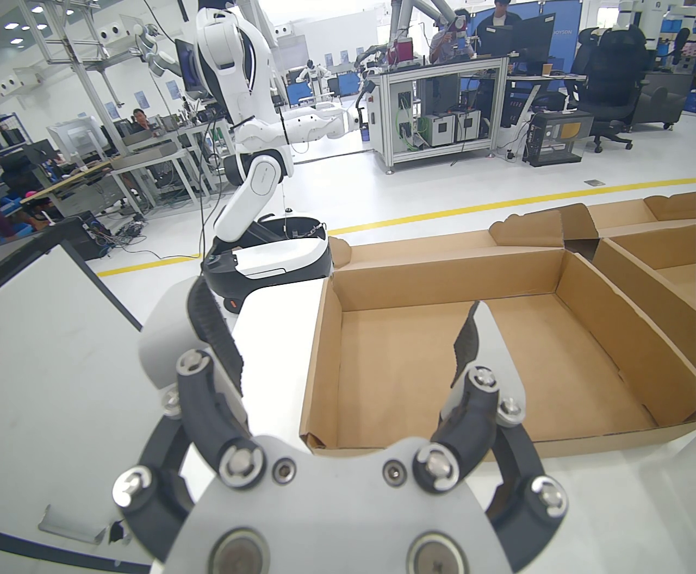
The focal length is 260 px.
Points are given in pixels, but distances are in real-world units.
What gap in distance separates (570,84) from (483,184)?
164.8 cm

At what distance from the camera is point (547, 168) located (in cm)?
236.7

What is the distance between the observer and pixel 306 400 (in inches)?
8.65

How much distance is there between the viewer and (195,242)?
2.44 meters

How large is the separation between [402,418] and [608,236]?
370 mm

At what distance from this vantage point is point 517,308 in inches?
13.40

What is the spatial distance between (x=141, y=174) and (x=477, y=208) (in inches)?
160.00

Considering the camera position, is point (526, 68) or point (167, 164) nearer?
point (526, 68)

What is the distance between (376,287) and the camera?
1.229 feet

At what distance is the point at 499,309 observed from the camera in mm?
345

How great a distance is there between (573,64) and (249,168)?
11.381ft

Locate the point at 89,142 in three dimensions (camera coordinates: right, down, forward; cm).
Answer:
(-309.8, -183.5, 297.3)

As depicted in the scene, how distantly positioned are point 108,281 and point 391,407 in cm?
288.9

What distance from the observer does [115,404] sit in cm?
41.5

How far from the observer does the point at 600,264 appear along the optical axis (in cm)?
32.6

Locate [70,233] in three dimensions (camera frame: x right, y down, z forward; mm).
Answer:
(-2720, -576, 2450)

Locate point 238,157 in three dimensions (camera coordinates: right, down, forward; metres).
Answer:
(-0.474, -0.628, 1.205)

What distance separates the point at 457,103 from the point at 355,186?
153.2cm

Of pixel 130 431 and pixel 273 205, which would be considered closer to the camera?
pixel 130 431

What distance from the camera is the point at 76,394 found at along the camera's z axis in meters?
0.36

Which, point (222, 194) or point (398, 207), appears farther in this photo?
point (222, 194)

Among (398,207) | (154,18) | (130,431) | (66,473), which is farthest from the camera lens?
(154,18)

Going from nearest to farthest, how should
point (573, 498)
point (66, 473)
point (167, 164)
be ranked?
1. point (573, 498)
2. point (66, 473)
3. point (167, 164)
